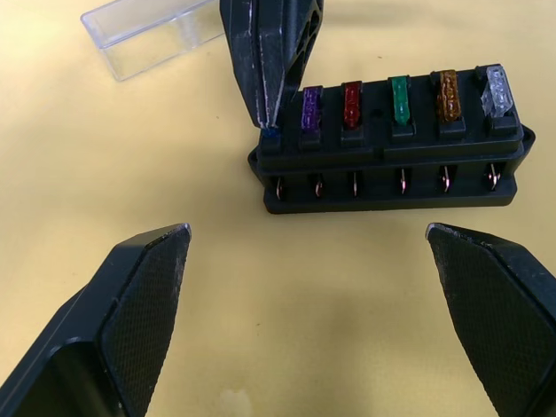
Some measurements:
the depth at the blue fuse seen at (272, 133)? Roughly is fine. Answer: ~12 cm
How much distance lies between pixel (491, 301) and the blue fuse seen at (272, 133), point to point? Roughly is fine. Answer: ~8 cm
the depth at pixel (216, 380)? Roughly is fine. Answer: ~11 cm
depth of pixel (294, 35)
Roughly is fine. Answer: ~10 cm
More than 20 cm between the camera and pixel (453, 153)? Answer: Nope
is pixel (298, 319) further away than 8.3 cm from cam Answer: Yep
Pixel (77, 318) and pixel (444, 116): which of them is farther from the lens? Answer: Pixel (444, 116)
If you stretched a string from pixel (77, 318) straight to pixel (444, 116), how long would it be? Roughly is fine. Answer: ~11 cm
